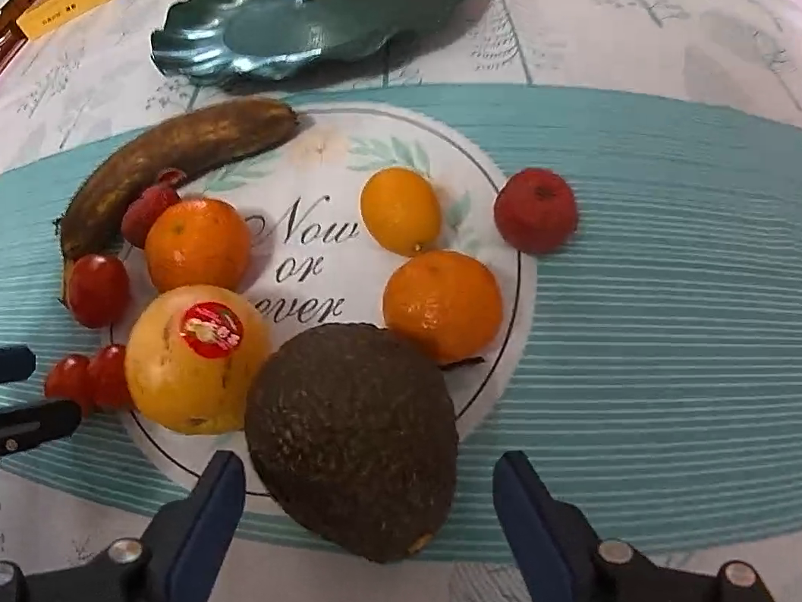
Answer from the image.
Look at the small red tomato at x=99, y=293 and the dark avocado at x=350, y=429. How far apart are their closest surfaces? around 10.7 centimeters
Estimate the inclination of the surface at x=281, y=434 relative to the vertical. around 68 degrees
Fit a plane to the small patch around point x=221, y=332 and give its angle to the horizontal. around 43 degrees
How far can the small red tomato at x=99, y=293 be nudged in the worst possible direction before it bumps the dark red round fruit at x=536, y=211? around 16.4 centimeters
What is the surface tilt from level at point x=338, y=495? around 32 degrees
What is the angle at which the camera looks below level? around 64 degrees
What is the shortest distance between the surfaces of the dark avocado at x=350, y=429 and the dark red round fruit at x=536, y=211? around 6.7 centimeters
